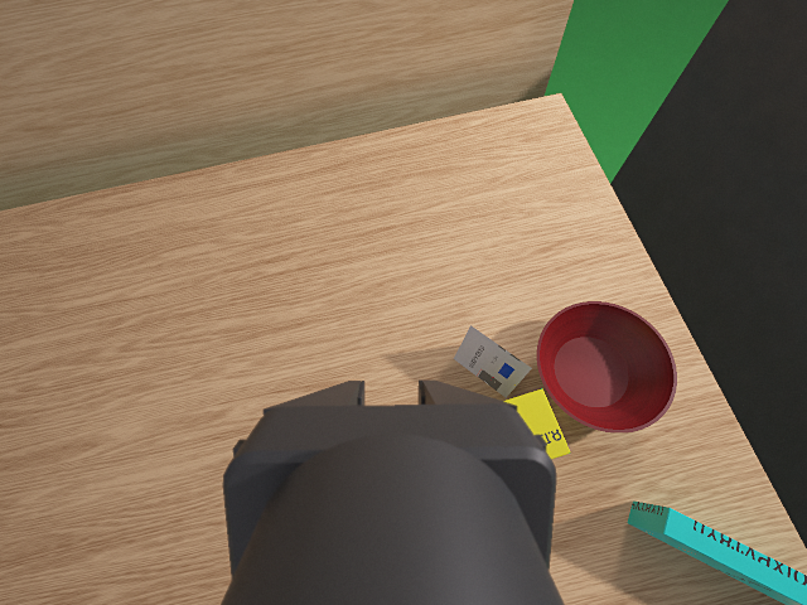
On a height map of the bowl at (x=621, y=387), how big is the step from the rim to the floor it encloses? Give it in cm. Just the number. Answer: 4
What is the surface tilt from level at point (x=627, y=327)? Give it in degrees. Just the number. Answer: 57
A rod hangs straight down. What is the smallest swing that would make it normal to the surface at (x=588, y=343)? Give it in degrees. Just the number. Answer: 2
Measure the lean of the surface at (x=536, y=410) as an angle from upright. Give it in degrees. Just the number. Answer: 90
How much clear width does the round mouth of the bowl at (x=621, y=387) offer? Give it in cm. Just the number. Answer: 15
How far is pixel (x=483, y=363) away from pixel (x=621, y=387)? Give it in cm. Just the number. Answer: 17
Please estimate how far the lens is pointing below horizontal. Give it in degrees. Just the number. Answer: 67
